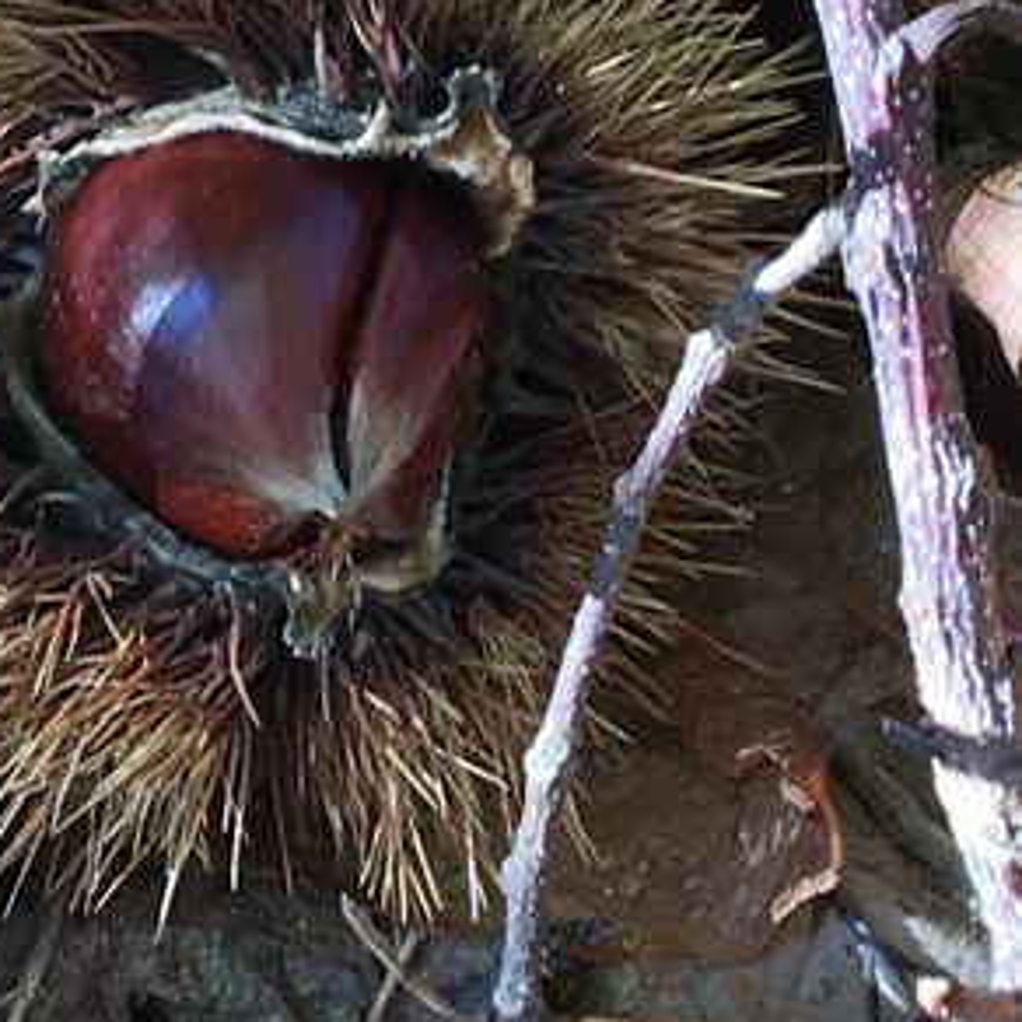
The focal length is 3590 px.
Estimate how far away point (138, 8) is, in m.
0.246
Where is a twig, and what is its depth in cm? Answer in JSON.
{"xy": [554, 775], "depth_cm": 21.9}
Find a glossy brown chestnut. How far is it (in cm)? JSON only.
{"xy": [264, 337], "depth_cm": 23.0}
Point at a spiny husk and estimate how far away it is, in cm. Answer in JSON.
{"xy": [589, 309], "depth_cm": 24.6}
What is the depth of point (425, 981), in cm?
25.1
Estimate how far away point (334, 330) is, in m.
0.231
